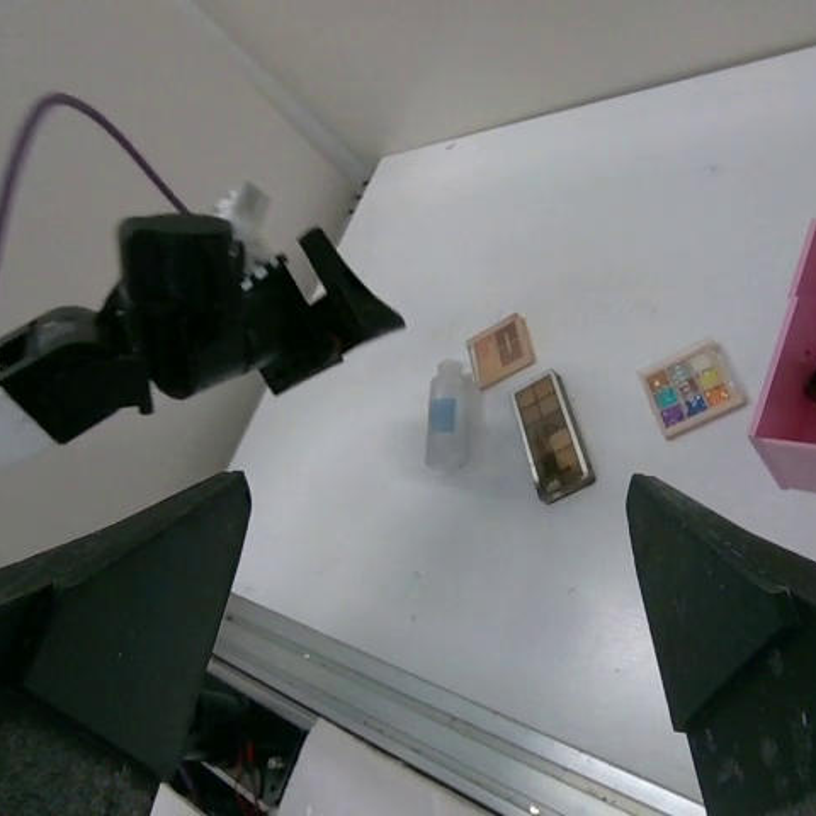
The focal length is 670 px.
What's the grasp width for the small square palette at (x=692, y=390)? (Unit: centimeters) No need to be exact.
7 centimeters wide.
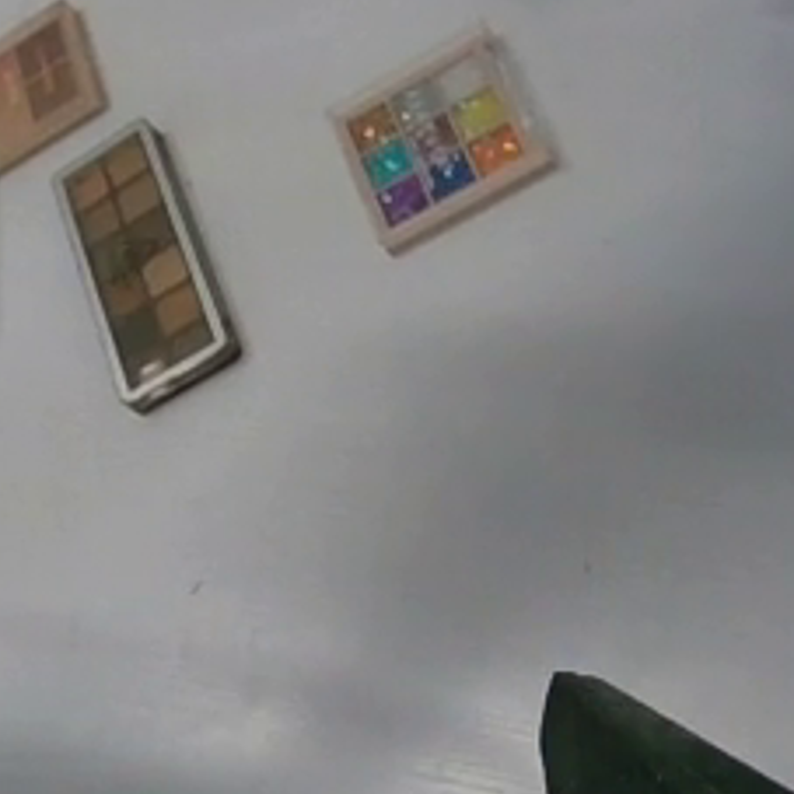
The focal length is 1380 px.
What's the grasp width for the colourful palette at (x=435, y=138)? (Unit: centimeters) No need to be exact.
7 centimeters wide.
